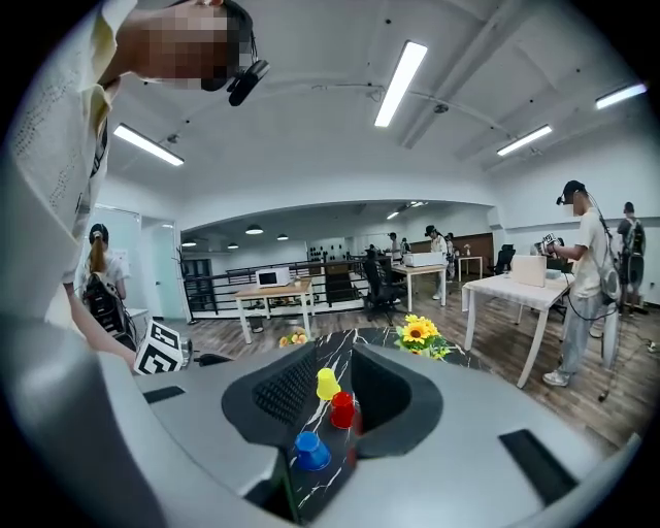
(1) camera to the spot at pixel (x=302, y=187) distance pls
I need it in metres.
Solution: About 2.836 m from the camera.
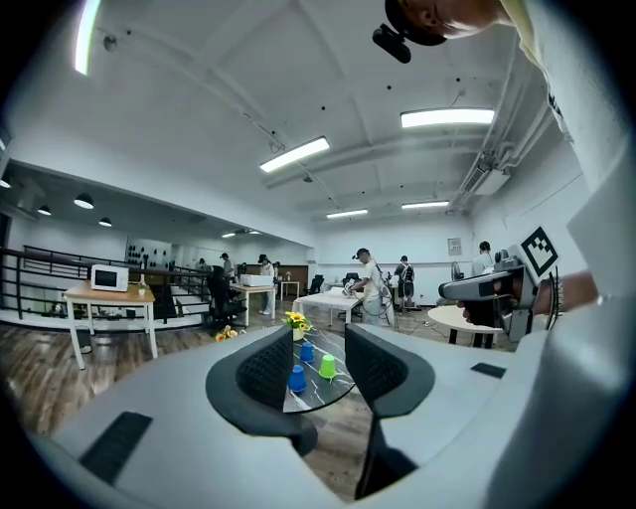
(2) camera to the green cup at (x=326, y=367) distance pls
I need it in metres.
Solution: About 0.564 m from the camera.
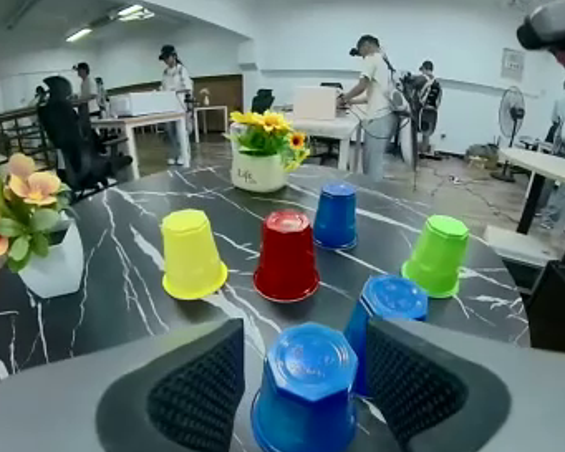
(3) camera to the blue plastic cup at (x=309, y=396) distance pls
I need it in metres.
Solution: About 0.107 m from the camera.
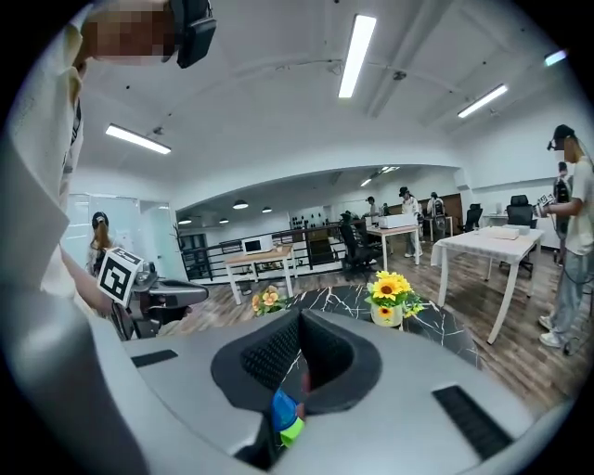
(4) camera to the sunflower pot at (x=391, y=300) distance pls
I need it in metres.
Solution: About 0.351 m from the camera.
